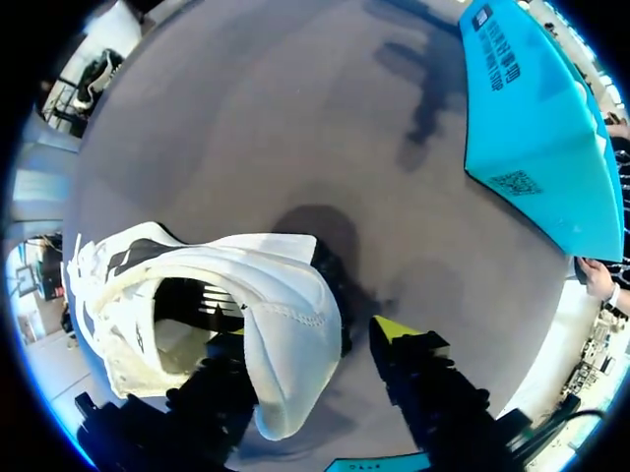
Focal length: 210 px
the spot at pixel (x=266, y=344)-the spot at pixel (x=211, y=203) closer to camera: spot at pixel (x=266, y=344)
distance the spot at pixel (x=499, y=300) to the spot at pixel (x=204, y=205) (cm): 31.8
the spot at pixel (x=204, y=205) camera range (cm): 15.3
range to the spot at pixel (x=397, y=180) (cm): 15.8
